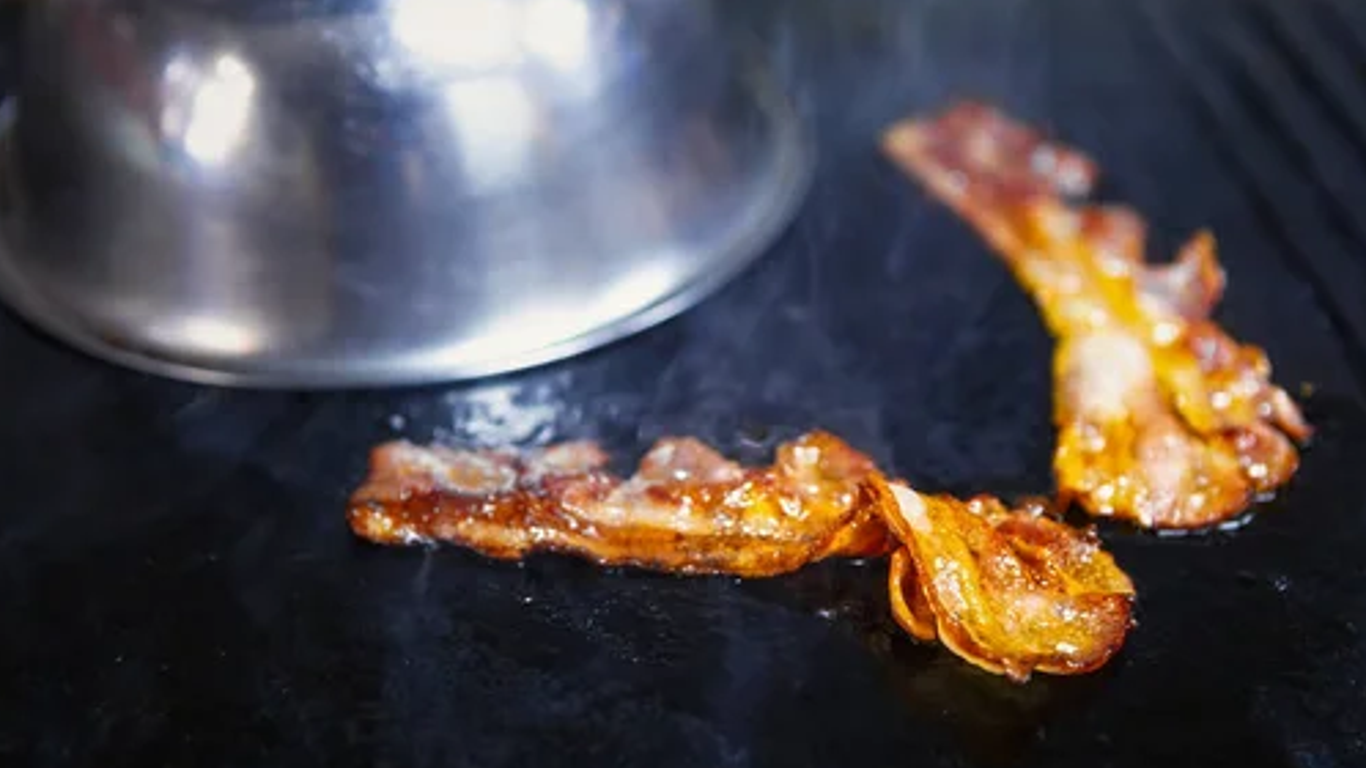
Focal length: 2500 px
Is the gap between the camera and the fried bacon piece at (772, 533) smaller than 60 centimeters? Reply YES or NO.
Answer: YES
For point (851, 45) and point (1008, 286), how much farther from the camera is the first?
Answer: approx. 9.8 centimeters
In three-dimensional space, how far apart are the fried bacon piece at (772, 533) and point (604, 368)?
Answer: approx. 6.9 centimeters
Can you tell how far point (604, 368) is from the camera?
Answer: approx. 54.0 centimeters
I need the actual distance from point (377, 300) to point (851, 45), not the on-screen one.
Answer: approx. 19.2 centimeters
